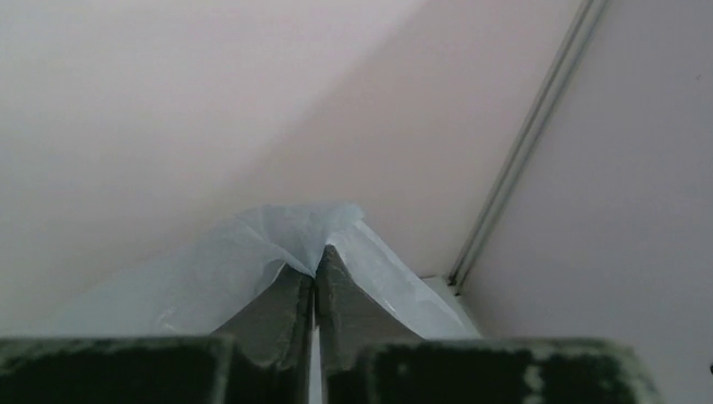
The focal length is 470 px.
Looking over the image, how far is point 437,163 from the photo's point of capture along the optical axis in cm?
84.4

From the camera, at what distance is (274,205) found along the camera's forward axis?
75.0 centimetres

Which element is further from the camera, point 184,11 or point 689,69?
point 689,69

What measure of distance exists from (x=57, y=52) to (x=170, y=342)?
580mm

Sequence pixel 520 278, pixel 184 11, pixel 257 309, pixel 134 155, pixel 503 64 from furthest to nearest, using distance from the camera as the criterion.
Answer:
pixel 520 278
pixel 503 64
pixel 134 155
pixel 184 11
pixel 257 309

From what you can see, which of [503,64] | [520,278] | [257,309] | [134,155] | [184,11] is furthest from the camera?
[520,278]

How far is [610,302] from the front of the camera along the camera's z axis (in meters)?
0.77

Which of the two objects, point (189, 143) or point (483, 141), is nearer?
point (189, 143)

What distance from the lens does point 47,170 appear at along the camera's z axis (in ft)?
1.85

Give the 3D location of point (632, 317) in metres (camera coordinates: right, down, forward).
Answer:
(0.415, 0.174, 0.736)

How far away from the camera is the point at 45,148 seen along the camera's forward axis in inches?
21.48

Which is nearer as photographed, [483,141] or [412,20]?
[412,20]

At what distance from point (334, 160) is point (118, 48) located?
350mm

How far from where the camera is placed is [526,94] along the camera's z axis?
32.44 inches

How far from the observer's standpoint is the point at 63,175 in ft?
1.89

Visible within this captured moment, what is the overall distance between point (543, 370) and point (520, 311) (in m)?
0.98

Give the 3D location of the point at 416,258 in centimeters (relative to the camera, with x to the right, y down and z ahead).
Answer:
(12.4, 11.9, 100.0)

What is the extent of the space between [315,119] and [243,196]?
0.537 ft

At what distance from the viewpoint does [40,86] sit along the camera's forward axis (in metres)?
0.50

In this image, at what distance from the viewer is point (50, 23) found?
1.529ft

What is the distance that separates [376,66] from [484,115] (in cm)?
24.6

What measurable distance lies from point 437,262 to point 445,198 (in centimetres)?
18.8

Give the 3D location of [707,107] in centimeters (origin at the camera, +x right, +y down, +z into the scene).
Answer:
(44.6, -12.1, 62.9)
